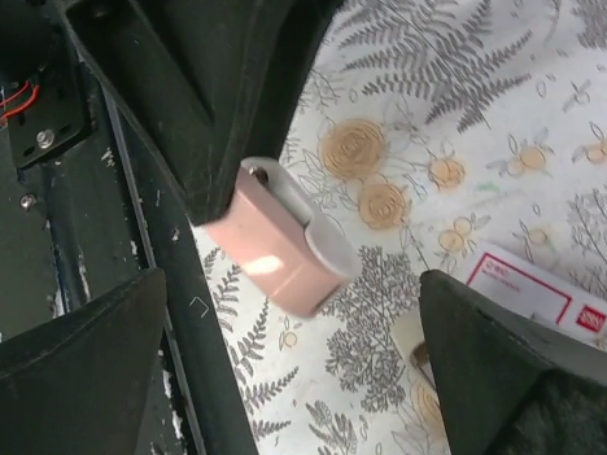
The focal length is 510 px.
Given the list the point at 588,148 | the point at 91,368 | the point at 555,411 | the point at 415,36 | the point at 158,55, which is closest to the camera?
the point at 555,411

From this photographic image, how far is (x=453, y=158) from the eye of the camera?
0.281 m

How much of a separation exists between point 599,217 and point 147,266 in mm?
265

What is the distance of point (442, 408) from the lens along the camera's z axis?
12.9 centimetres

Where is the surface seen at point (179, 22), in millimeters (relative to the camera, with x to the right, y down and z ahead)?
(-38, -62, 152)

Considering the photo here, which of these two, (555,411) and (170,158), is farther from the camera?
(170,158)

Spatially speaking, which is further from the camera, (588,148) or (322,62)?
(322,62)

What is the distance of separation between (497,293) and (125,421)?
0.592ft

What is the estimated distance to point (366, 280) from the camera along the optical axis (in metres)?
0.278

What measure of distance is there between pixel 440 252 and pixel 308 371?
95mm

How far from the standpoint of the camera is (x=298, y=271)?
172 millimetres

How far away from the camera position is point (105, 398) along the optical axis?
0.337 ft

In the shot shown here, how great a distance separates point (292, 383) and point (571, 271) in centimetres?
15.2

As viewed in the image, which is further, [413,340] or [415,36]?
[415,36]

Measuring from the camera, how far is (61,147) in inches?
14.74

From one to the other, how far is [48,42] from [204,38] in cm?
30.8

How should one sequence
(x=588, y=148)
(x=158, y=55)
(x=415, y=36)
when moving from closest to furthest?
(x=158, y=55), (x=588, y=148), (x=415, y=36)

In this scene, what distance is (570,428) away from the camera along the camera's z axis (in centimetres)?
6.9

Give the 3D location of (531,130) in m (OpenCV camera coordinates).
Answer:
(0.122, -0.052, 0.272)

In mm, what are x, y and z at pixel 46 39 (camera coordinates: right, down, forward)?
(-202, -148, 390)

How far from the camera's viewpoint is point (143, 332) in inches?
5.01

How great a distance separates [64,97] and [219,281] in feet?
0.667

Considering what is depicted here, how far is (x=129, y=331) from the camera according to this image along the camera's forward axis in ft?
0.380
